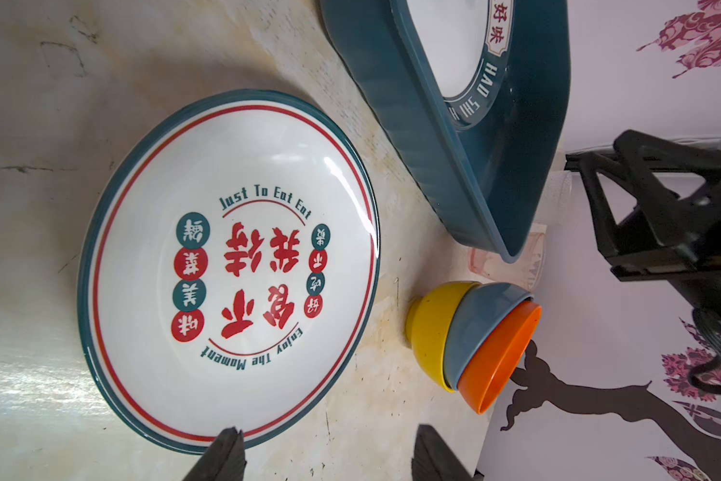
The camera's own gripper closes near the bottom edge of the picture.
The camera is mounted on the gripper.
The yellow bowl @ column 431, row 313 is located 9.9 inches from the end effector's fingertips.
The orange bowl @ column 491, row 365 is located 9.0 inches from the end effector's fingertips.
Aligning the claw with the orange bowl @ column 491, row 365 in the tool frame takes 5.7 inches to the right and 4.1 inches down.
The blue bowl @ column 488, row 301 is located 9.8 inches from the end effector's fingertips.
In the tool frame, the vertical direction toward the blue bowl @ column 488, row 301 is down.
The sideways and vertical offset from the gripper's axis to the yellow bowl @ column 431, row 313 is 4.4 inches to the right and 3.9 inches down.
